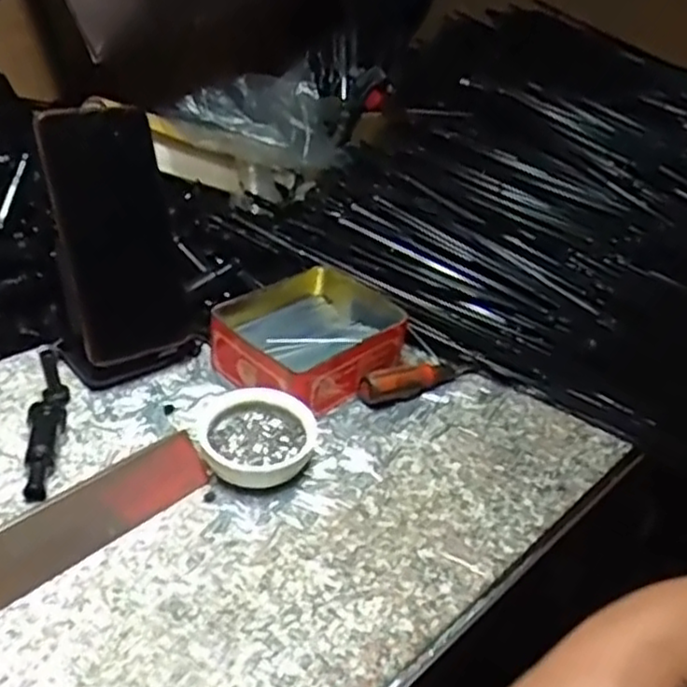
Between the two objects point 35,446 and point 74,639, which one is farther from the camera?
point 35,446

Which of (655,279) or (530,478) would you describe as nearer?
(530,478)

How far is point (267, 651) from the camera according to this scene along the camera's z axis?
0.364 metres

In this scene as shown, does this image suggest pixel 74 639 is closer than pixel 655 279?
Yes

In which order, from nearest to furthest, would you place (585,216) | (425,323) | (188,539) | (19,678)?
(19,678), (188,539), (425,323), (585,216)

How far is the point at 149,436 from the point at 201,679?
0.578ft

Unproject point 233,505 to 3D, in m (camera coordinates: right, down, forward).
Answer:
(-0.067, 0.098, 0.440)

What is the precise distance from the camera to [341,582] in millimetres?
402

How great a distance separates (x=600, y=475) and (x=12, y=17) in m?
0.639

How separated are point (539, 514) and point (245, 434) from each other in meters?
0.196

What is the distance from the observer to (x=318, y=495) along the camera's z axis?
0.455 m

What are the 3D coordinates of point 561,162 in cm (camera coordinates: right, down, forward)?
(19.5, -16.2, 65.1)

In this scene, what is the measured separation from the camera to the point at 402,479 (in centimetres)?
47.3

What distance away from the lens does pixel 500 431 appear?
52.3cm

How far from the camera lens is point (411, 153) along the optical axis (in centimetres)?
67.1

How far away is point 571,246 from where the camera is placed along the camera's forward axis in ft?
2.024

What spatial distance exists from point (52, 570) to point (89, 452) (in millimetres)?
94

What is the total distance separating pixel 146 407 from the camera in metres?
0.502

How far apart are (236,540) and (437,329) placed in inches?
9.39

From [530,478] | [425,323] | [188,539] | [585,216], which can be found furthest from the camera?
[585,216]

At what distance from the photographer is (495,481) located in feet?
1.576

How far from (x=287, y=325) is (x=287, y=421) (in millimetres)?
114

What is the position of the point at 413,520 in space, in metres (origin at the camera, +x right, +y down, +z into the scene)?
(0.043, 0.108, 0.445)
